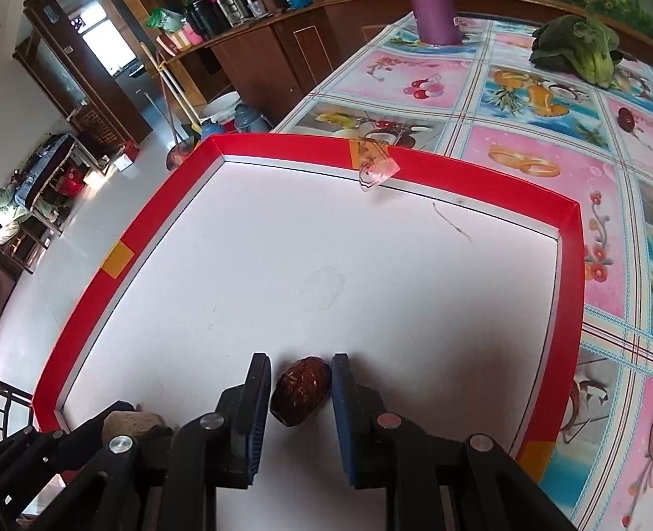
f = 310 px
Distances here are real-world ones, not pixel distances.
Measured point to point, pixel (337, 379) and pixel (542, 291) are 4.2 in apart.
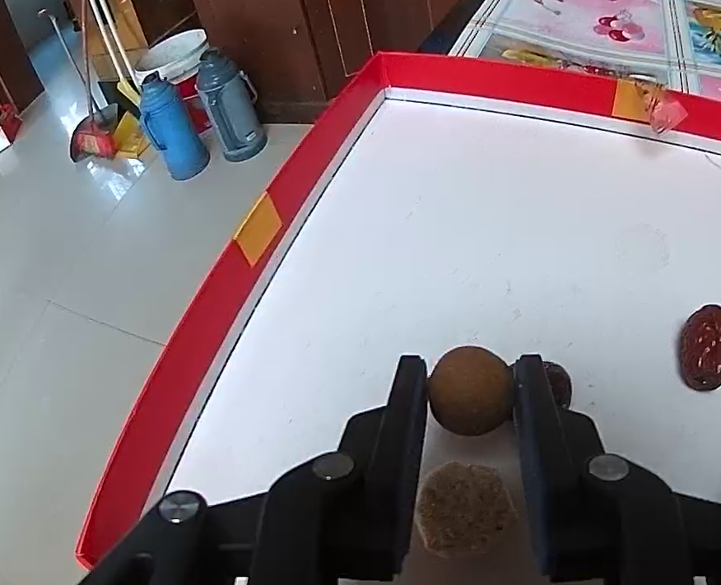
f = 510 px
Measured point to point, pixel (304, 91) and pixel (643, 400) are 61.6 in apart.
